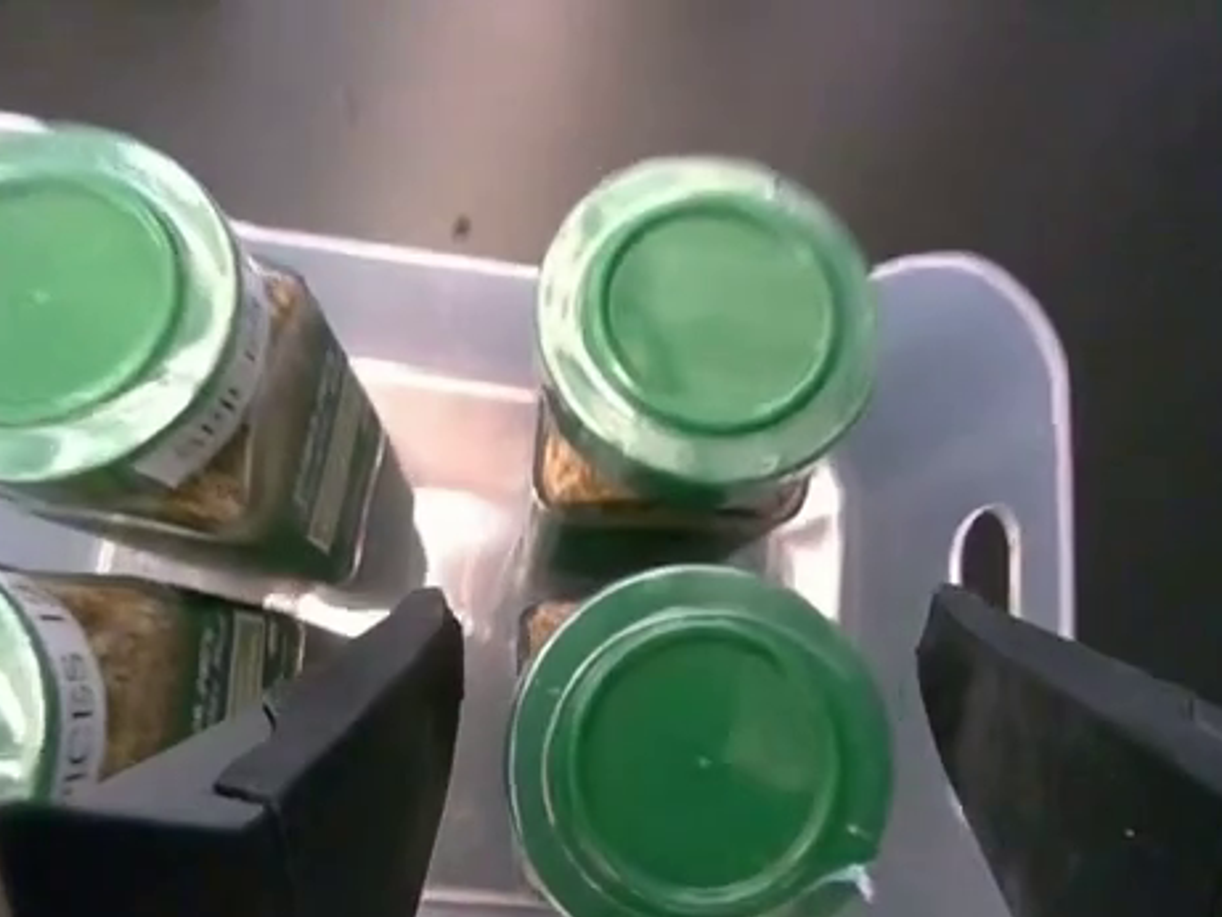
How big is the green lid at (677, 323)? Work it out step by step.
Physical size ≈ 4.1 cm
Edge pixels: (539, 323), (876, 323)
Size in pixels = 876 − 539 = 337 px
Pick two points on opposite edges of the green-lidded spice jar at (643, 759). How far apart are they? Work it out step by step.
Physical size ≈ 4.2 cm
Edge pixels: (507, 759), (889, 759)
Size in pixels = 889 − 507 = 382 px
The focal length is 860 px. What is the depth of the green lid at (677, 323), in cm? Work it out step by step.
Depth = focal length × physical size / size in pixels = 860 × 4.1 / 337 = 10.5 cm
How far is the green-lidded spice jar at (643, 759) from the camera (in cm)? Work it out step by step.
Depth = focal length × physical size / size in pixels = 860 × 4.2 / 382 = 9.5 cm
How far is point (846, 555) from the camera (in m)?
0.214
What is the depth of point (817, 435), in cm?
10.3
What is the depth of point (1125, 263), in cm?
24.2
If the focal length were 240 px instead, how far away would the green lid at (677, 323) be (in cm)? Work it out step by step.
Depth = focal length × physical size / size in pixels = 240 × 4.1 / 337 = 2.9 cm
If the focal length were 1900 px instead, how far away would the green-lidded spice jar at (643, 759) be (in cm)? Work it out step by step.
Depth = focal length × physical size / size in pixels = 1900 × 4.2 / 382 = 20.9 cm
